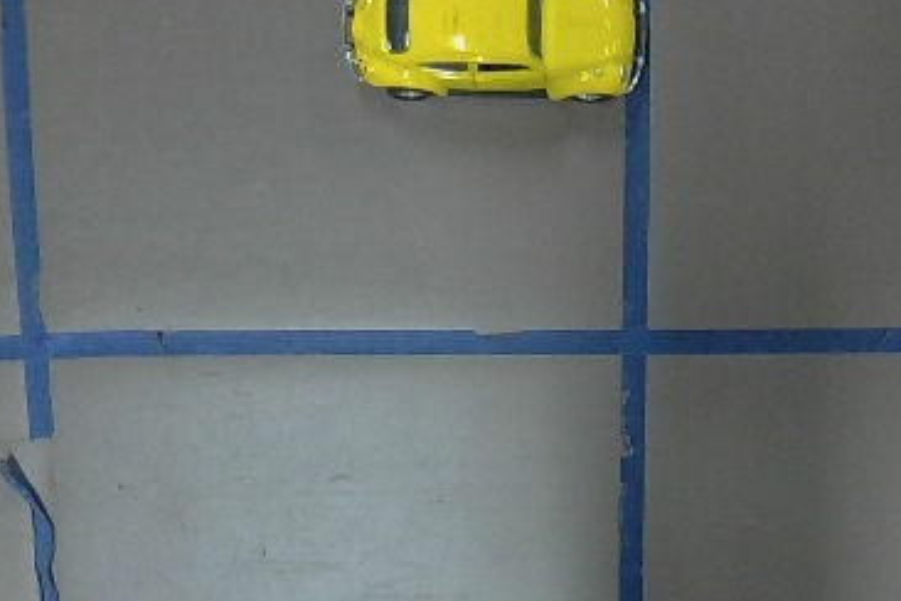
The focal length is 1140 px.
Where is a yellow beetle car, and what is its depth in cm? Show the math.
Pixel: (436, 30)
Edges: (345, 28), (645, 32)
Apparent size = sqrt((645 - 345)**2 + (32 - 28)**2) = 300 px
Actual size ~ 11.3 cm
Distance = focal length * actual size / apparent size = 1140 * 11.3 / 300 = 42.9 cm
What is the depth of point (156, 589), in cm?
47.4
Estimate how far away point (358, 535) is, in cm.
47.1
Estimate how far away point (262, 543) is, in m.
0.472
